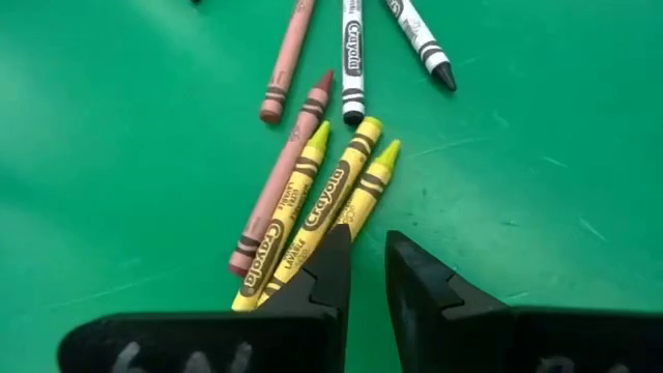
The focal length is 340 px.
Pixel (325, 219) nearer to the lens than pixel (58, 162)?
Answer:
yes
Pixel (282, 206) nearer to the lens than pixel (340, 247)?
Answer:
no
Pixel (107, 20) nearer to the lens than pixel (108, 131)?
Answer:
no
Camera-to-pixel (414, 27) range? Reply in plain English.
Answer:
13.8 centimetres from the camera.
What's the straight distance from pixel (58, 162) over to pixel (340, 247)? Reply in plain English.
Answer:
Roughly 17.5 centimetres in a straight line.
